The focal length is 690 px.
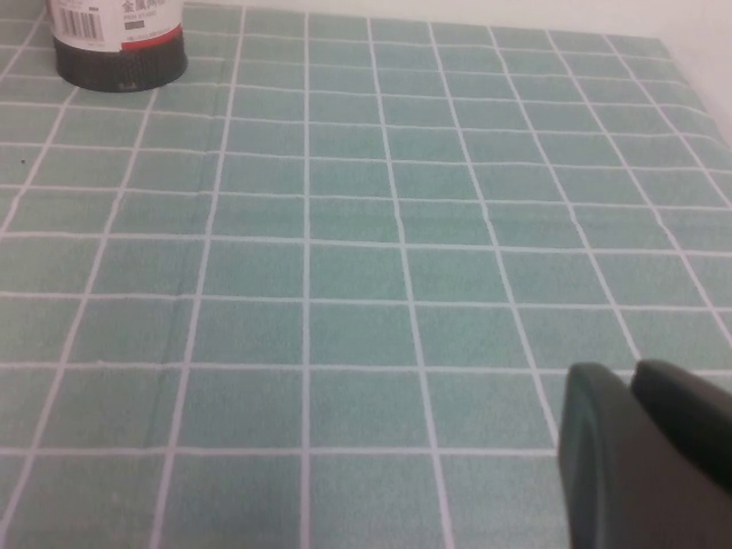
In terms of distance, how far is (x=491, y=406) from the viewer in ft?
0.808

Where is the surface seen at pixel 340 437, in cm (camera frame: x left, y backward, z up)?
(0.5, -23.0, -5.2)

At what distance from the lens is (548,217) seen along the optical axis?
337mm

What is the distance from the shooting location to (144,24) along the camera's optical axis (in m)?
0.384

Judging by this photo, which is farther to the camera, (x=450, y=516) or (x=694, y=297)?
(x=694, y=297)

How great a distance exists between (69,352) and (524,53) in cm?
36.5

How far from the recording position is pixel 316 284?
0.286m

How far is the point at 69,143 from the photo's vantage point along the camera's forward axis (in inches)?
13.94

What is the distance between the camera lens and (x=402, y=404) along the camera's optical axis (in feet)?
0.798

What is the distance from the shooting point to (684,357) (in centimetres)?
27.4

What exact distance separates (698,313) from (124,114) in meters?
0.303

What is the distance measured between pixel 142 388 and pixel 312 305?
0.238 ft

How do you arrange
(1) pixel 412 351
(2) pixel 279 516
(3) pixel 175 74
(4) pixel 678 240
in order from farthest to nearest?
(3) pixel 175 74, (4) pixel 678 240, (1) pixel 412 351, (2) pixel 279 516

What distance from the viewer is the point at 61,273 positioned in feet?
0.921

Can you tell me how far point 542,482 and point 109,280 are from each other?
0.181m

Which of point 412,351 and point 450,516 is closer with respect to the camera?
point 450,516

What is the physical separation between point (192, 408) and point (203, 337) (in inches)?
1.30

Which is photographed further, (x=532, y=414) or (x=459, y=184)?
(x=459, y=184)

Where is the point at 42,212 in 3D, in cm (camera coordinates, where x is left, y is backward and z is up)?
(14.0, -31.0, 3.1)

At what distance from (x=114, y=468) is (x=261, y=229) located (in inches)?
5.11

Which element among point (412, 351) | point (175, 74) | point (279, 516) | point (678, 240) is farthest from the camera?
point (175, 74)

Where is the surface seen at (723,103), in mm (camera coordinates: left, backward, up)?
(-284, -536, 138)

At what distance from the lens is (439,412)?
24.2 cm
